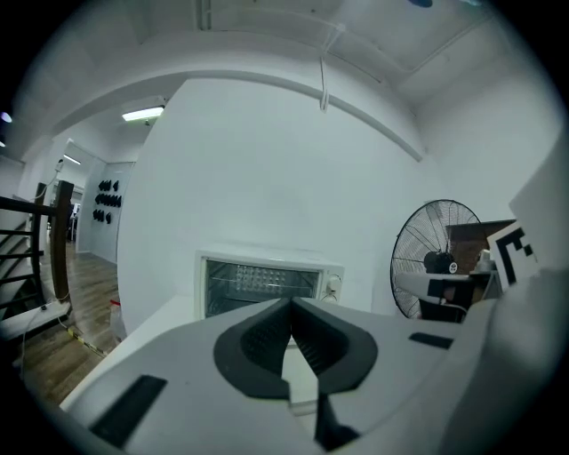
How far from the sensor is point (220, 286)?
460 millimetres

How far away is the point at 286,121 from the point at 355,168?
509mm

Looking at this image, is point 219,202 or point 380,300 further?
point 380,300

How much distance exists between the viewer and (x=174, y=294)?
470 millimetres

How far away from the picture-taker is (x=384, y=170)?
32.76 inches

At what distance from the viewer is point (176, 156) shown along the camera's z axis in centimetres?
51.3

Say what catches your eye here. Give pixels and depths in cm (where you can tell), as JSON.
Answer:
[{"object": "oven", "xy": [267, 282], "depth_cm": 57.1}, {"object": "large standing fan", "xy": [441, 258]}]

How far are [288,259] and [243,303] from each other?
1.065ft

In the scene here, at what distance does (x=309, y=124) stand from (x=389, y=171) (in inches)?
27.83

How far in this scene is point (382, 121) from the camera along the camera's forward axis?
0.841 metres

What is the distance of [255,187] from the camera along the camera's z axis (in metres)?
0.602

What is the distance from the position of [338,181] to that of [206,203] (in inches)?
27.26

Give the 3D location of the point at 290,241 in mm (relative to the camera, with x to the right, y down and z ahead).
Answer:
(16, 57, 626)

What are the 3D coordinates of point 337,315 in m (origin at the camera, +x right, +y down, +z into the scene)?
(0.032, 0.055, 0.075)

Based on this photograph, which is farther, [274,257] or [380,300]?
[380,300]

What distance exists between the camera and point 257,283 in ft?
1.847

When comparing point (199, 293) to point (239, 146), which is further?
point (239, 146)

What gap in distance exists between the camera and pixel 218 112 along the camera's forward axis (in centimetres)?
57.0
